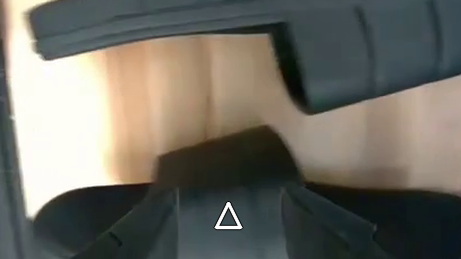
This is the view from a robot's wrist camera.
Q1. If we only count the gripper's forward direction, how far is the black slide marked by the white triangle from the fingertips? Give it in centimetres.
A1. about 4.6 centimeters

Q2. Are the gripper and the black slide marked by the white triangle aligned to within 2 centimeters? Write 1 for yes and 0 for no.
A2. 0

